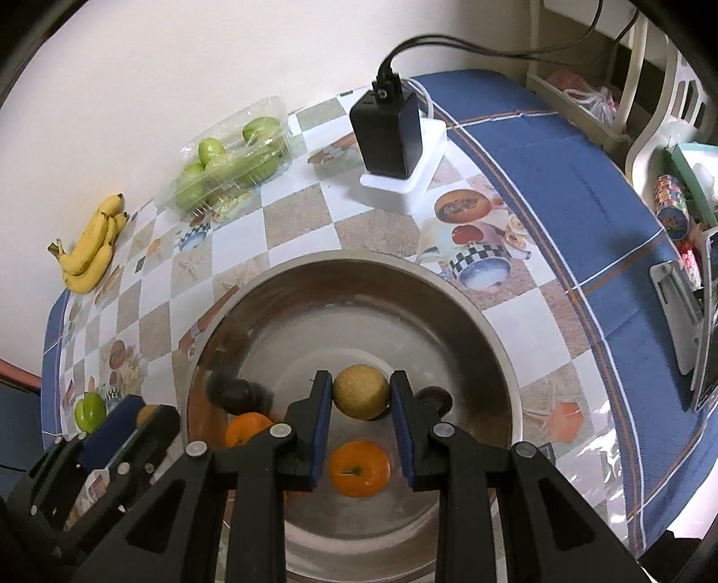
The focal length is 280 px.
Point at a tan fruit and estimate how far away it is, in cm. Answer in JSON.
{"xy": [360, 391], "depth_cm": 11.2}
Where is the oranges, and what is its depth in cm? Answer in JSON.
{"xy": [359, 469], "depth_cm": 14.0}
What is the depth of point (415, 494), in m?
0.15
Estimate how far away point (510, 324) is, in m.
0.18
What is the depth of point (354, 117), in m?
0.16
